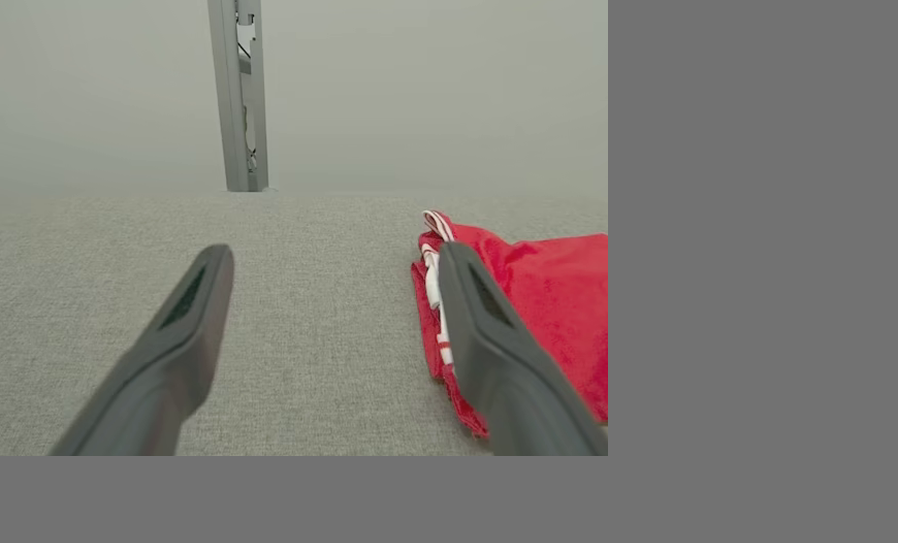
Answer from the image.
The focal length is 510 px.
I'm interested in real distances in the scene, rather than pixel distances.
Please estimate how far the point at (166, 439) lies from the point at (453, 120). 0.763 m
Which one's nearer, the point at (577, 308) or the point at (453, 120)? the point at (577, 308)
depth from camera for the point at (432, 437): 0.241 m
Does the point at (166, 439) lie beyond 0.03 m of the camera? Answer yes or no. yes
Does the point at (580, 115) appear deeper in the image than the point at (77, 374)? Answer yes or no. yes
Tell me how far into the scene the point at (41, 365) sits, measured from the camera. 0.283 m
